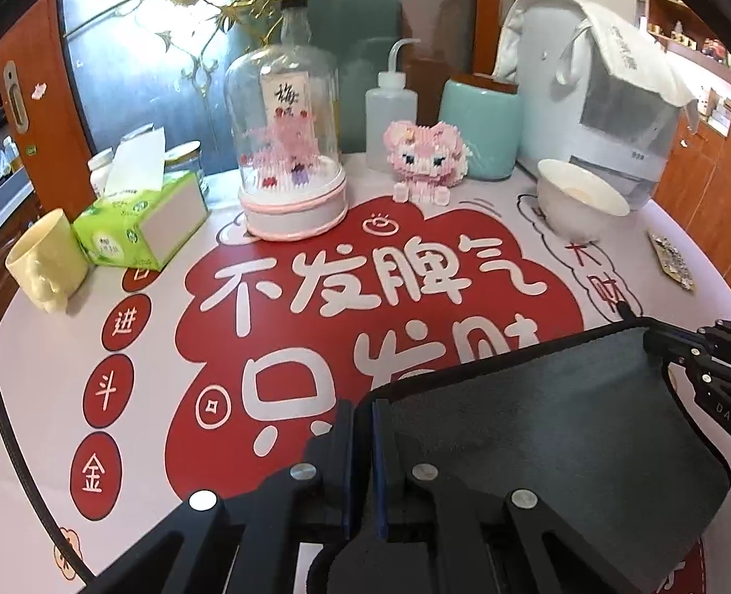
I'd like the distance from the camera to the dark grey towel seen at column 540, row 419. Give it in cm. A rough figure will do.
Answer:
Looks like 15 centimetres.
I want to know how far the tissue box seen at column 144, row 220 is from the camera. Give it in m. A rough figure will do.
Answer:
The tissue box seen at column 144, row 220 sits about 0.23 metres away.
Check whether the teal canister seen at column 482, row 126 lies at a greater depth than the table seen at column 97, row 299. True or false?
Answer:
True
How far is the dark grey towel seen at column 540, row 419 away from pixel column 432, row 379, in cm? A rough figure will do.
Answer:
About 7 centimetres, straight-line.
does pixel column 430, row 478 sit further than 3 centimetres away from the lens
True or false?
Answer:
True
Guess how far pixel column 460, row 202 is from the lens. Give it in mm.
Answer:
Pixel column 460, row 202 sits about 335 millimetres away.
